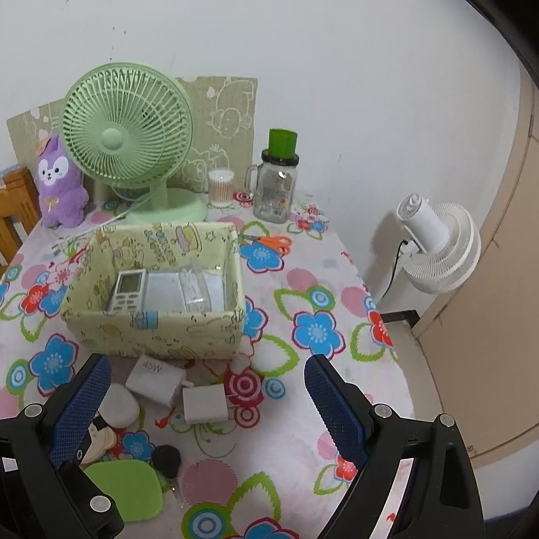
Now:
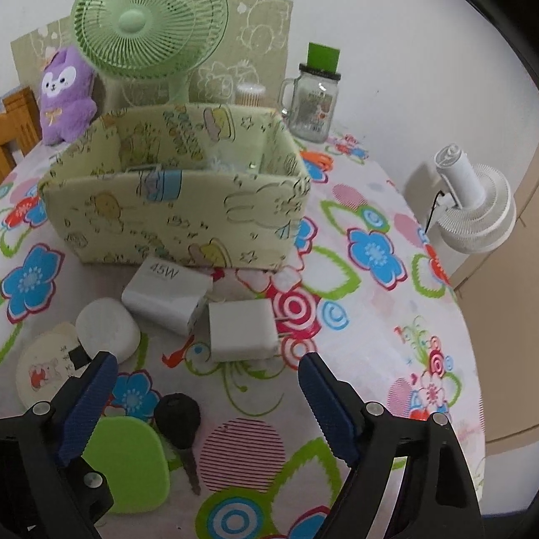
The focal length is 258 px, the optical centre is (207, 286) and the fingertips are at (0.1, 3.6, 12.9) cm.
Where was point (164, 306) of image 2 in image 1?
[154, 391]
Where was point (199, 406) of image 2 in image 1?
[180, 452]
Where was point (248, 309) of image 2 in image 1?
[207, 392]
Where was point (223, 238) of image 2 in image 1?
[189, 346]
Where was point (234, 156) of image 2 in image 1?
[202, 262]
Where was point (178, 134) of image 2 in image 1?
[157, 247]
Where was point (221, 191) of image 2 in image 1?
[184, 325]
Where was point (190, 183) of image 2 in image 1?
[164, 321]
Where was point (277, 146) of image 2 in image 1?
[230, 266]
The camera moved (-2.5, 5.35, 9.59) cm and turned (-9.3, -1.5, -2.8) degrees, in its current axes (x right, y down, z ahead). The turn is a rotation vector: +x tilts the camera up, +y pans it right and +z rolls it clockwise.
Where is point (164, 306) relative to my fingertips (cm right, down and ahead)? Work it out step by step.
Match in image 1: (154, 391)
Lens distortion: too large to triangulate
Depth by eye ≈ 17.8 cm
Right of the camera = (x - centre x) * depth / focal length = (164 - 207) * 17.8 / 258 = -3.0 cm
Down from the camera = (y - centre y) * depth / focal length = (306 - 286) * 17.8 / 258 = 1.4 cm
From the fingertips = (right, down, depth) - fingertips = (-3.0, 1.4, 17.8) - (0.1, 3.6, 12.9) = (-3.1, -2.2, 4.9) cm
Is that point where the fingertips would close? no
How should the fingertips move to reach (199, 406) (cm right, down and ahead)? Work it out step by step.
Match in image 1: (180, 452)
Lens distortion: too large to triangulate
Depth by eye ≈ 16.2 cm
Right of the camera ≈ -0.6 cm
Down from the camera ≈ 8.2 cm
From the fingertips = (right, down, depth) - fingertips = (-0.6, 8.2, 16.2) - (0.1, 3.6, 12.9) = (-0.7, 4.6, 3.3) cm
Is that point where the fingertips would close? no
